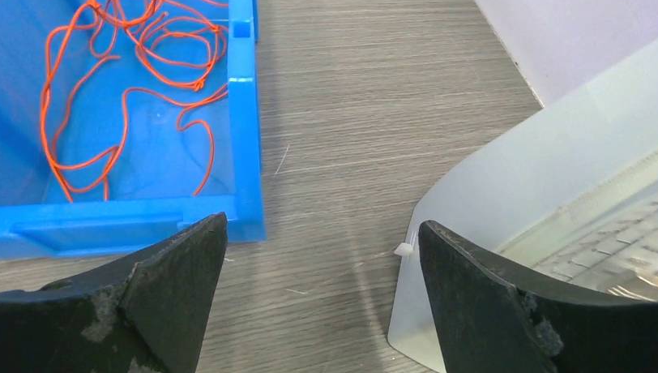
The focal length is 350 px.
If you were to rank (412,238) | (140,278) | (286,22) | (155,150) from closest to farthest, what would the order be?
(140,278) < (412,238) < (155,150) < (286,22)

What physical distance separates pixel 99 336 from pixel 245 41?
12.4 cm

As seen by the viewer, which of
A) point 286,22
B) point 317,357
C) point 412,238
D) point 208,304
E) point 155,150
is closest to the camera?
point 208,304

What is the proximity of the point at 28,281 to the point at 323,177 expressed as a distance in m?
0.185

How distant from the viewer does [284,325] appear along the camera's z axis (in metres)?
0.200

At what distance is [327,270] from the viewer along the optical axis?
0.218 m

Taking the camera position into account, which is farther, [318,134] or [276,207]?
[318,134]

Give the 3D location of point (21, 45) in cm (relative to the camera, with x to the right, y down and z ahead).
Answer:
(-18.3, -8.4, 20.6)

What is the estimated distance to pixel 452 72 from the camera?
0.322m

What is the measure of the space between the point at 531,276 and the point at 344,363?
13.8cm

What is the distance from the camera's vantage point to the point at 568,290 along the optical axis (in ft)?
0.242

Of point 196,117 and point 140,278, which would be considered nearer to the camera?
point 140,278

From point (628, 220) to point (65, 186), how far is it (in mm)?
280

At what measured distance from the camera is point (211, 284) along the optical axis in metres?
0.134

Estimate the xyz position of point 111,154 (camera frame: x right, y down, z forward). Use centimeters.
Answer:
(-14.8, -2.2, 23.7)

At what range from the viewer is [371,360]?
0.195 meters

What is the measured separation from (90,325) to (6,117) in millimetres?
195

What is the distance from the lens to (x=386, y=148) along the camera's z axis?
0.270 meters

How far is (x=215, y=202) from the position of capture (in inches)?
6.78

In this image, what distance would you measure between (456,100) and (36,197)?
315mm

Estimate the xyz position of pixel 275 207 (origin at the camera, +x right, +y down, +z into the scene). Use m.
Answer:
(-0.036, 0.014, 0.236)

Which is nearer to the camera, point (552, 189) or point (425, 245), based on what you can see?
point (552, 189)

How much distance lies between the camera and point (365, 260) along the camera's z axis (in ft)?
0.735
